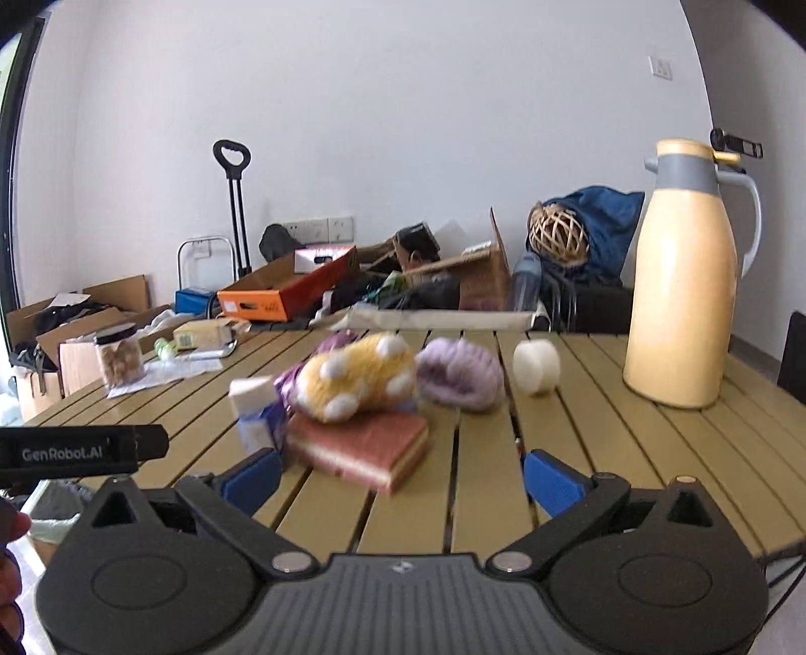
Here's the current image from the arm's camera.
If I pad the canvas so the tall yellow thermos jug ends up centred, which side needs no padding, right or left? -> left
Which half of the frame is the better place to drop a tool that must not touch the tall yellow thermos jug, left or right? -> left
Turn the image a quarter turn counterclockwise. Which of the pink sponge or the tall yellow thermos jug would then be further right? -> the pink sponge
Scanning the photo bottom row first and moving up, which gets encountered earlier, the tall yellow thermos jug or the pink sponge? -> the pink sponge
